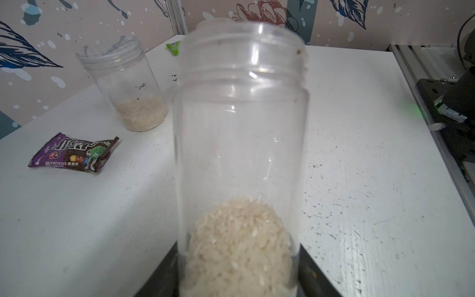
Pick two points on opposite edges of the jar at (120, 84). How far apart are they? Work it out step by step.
Actual span ≈ 8.0 cm
Edges: (104, 96), (149, 66)
Span in pixels = √((149 - 104)² + (96 - 66)²) = 54 px
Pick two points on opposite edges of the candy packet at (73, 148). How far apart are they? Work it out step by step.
Actual span ≈ 4.6 cm
Edges: (72, 169), (74, 138)
Span in pixels = √((74 - 72)² + (169 - 138)²) = 31 px
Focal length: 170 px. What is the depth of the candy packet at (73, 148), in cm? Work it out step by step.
Depth = focal length · actual span / span in pixels = 170 · 4.6 / 31 = 25.2 cm
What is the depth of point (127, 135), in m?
0.297
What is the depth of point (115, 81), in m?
0.234
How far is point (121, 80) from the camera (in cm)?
23.6
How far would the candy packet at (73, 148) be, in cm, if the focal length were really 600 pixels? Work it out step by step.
Depth = focal length · actual span / span in pixels = 600 · 4.6 / 31 = 89.0 cm
